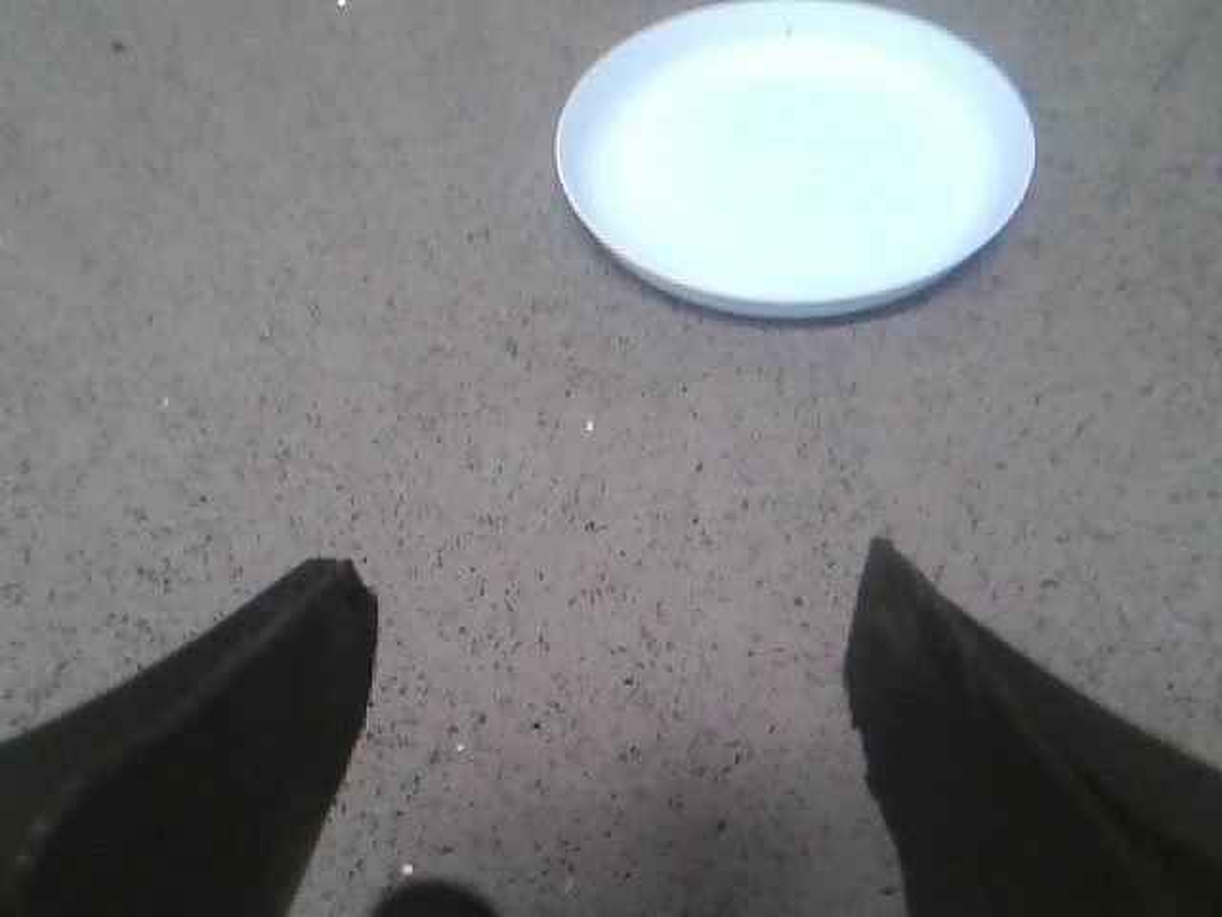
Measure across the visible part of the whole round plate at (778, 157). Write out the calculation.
True span ≈ 17.8 cm
Edge pixels: (558, 158), (1033, 158)
Span in pixels = 1033 - 558 = 475 px
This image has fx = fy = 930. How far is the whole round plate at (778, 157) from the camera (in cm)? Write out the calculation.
Distance = focal length × true span / span in pixels = 930 × 17.8 / 475 = 34.9 cm
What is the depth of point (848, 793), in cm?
24.6
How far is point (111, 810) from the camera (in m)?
0.068
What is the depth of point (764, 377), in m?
0.324
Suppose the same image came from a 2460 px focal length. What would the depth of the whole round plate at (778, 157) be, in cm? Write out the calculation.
Distance = focal length × true span / span in pixels = 2460 × 17.8 / 475 = 92.2 cm
